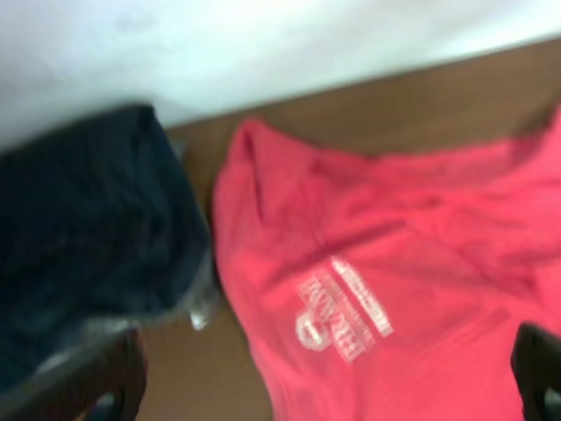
Q: Facing the same way as the lens, would the black garment at (85, 241) be off to your left or right?
A) left
B) right
A: A)
Q: If the two vertical halves of the frame changed places, would the part of the red fabric at (394, 255) be found to the left of the centre line?
A) yes
B) no
A: A)
Q: If only the left half of the picture were blacked out, would the black garment at (85, 241) be mostly blacked out too?
A) no
B) yes
A: B)
